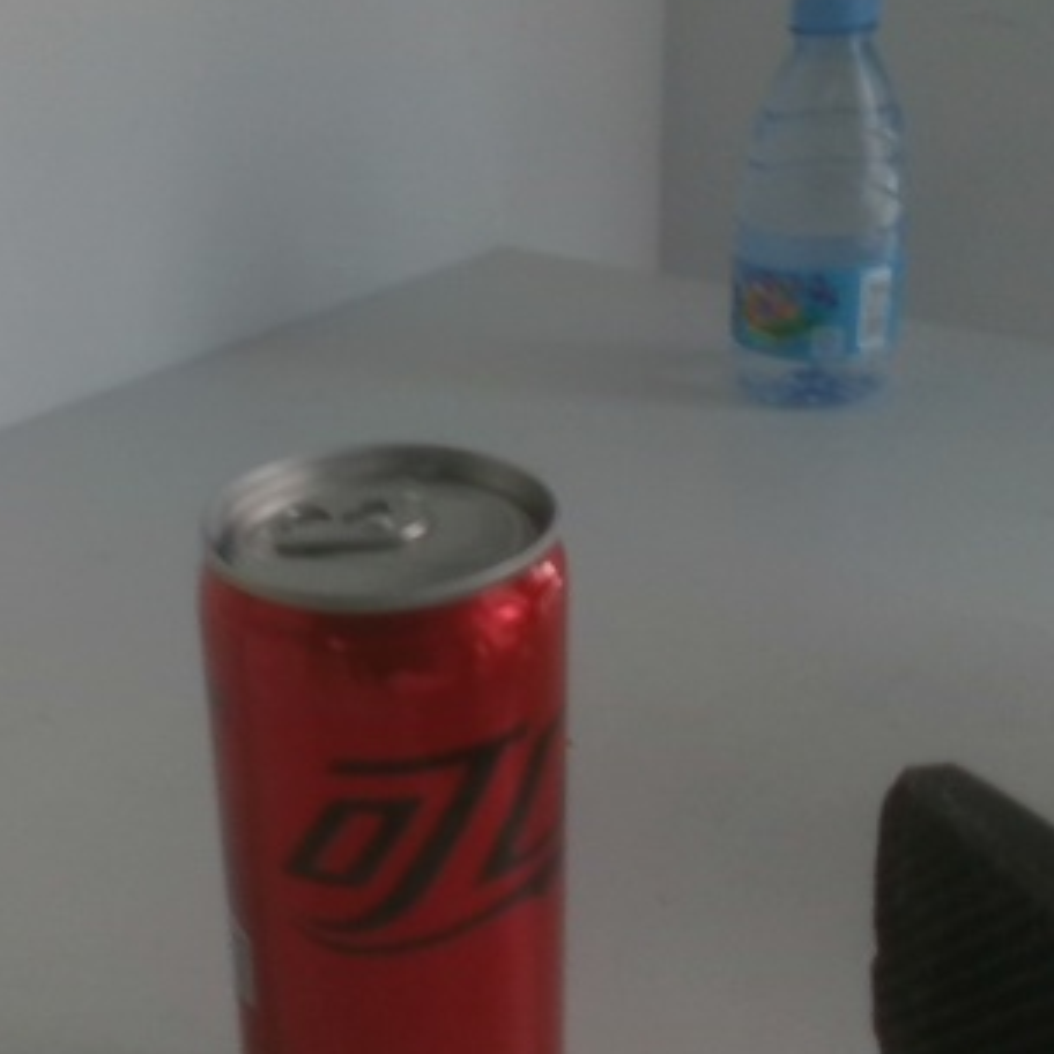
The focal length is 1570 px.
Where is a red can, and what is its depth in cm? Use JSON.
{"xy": [379, 743], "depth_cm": 20.5}
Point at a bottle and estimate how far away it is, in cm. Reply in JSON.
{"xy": [819, 188], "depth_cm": 60.0}
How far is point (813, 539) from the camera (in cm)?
53.4
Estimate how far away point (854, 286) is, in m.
0.606
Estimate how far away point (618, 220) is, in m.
0.948
